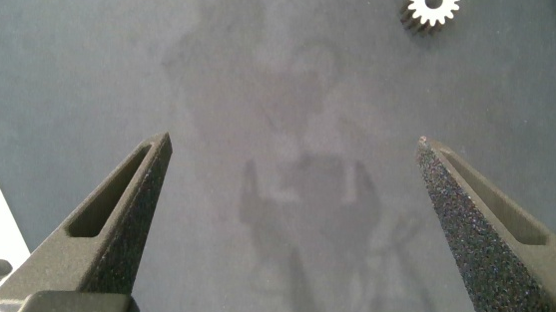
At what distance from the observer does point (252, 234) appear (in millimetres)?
320

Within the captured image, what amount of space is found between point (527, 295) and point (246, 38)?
0.293 m

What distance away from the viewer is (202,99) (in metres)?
0.318

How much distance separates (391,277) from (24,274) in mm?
307

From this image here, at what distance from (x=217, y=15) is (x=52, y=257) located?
0.960ft

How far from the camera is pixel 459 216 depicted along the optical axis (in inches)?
3.89

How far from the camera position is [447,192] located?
0.106m

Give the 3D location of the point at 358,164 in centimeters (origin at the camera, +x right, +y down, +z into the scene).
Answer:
(7.6, 0.9, 31.0)

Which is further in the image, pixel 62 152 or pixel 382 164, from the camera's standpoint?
pixel 62 152

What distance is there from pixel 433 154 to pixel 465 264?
3.7 cm

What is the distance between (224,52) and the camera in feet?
1.032

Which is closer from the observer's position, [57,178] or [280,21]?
[280,21]

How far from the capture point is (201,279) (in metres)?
0.325

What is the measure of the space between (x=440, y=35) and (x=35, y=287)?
338 millimetres

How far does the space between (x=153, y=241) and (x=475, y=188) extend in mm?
305

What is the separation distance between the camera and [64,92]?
0.326 metres

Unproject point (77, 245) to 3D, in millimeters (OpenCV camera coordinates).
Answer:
(-46, 21, 72)

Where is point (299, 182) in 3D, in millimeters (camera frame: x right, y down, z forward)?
(21, 26, 315)

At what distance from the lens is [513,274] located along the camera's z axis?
3.02 inches

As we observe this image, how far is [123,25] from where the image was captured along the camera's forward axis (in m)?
0.320
